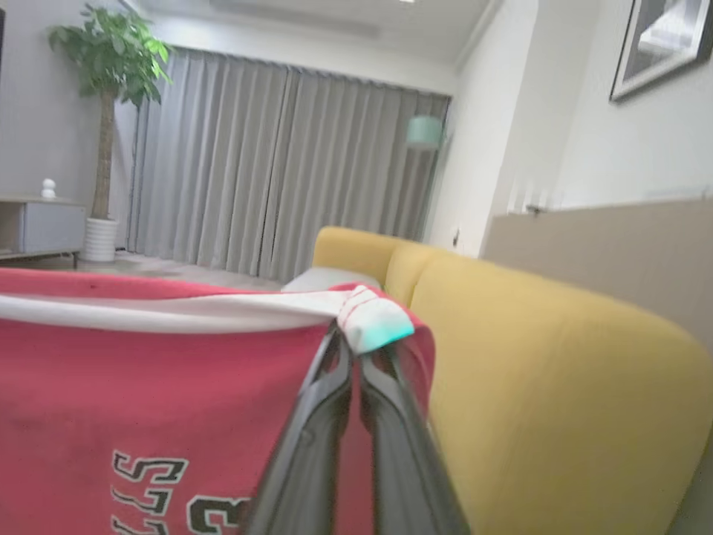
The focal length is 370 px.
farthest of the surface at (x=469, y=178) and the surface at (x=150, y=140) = surface at (x=150, y=140)
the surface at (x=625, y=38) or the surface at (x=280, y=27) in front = surface at (x=625, y=38)
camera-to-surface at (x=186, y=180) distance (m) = 3.63
